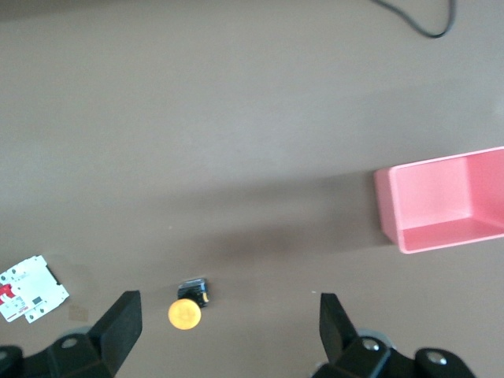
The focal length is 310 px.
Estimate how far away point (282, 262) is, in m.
0.45
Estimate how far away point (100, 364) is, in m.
0.09
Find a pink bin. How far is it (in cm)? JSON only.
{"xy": [439, 202], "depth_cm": 43.4}
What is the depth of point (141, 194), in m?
0.44
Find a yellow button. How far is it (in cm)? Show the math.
Position in the image: (184, 313)
Edge pixels: (168, 314), (200, 314)
Size in pixels = 200 - 168 = 32 px
Real size ≈ 4.0 cm
Depth = focal length × real size / size in pixels = 310 × 4.0 / 32 = 38.8 cm
